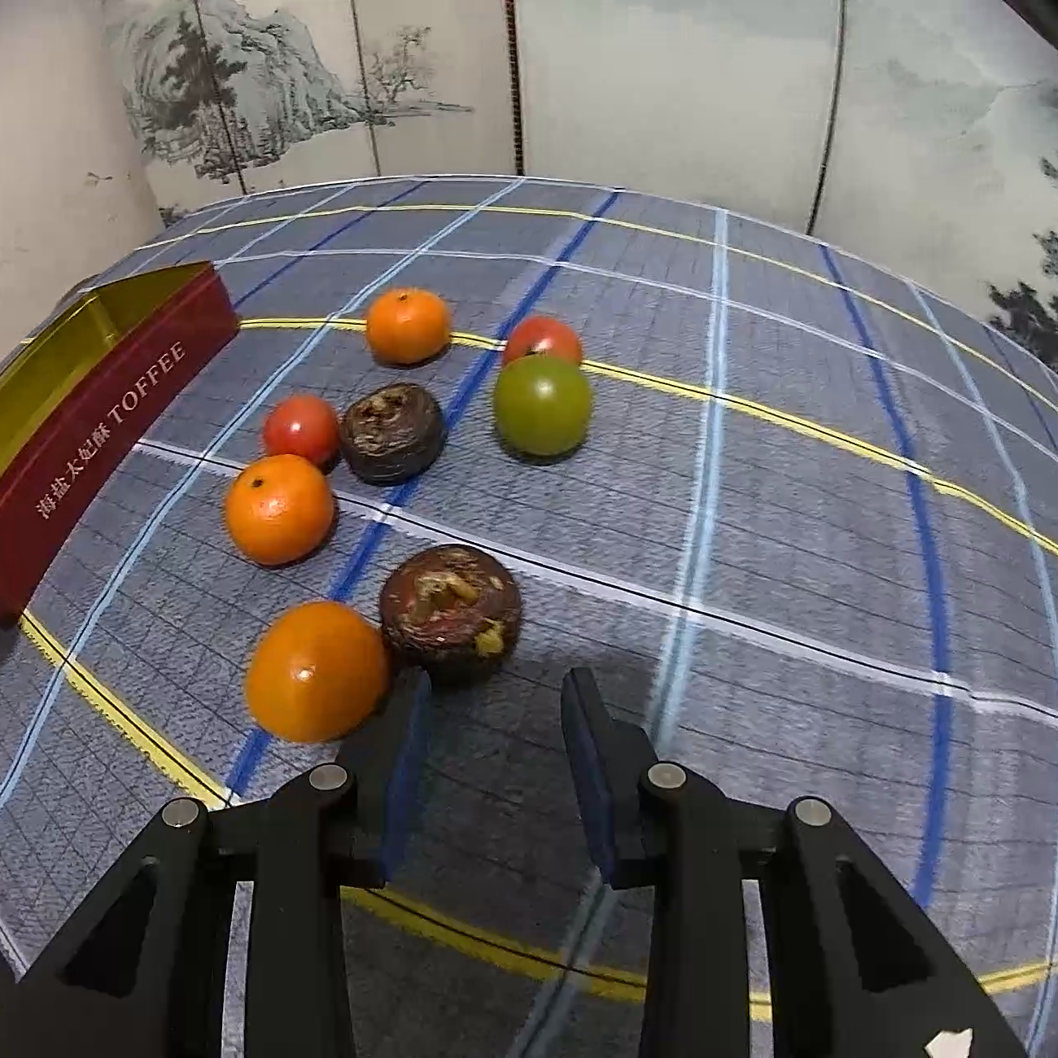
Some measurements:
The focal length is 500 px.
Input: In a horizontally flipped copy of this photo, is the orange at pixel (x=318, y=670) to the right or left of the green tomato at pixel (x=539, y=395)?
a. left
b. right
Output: b
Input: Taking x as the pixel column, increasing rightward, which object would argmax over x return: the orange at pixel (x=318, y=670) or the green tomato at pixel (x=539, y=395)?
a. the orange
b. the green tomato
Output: b
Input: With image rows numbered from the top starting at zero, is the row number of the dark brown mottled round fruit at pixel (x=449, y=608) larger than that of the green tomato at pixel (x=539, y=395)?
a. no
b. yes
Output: b
